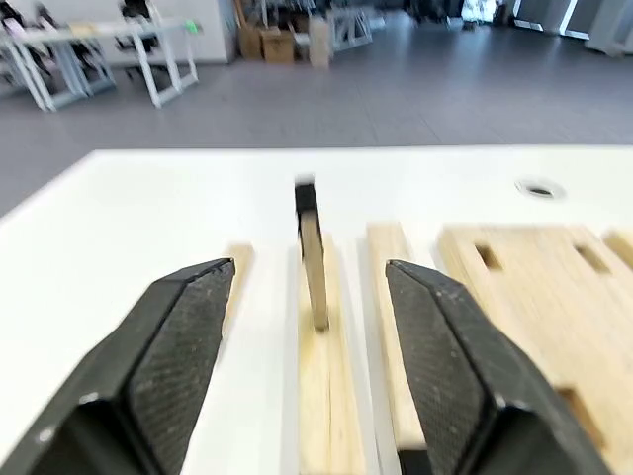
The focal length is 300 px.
How much more distant than the spot at pixel (602, 296) is the spot at pixel (334, 242) (centimetres)? Format: JSON
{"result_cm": 9.0}

camera to the spot at pixel (550, 182) distance pls
(in centimetres) Format: JSON
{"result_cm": 40.1}

How far off is the spot at pixel (554, 341) from whoever took this picture (centimetres)? Format: JSON
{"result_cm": 20.0}

How much distance separates the camera from the spot at pixel (565, 244) (centimetres)? Format: JSON
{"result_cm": 27.3}

Range to the spot at pixel (230, 340) (centimetres)? Format: JSON
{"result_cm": 23.2}

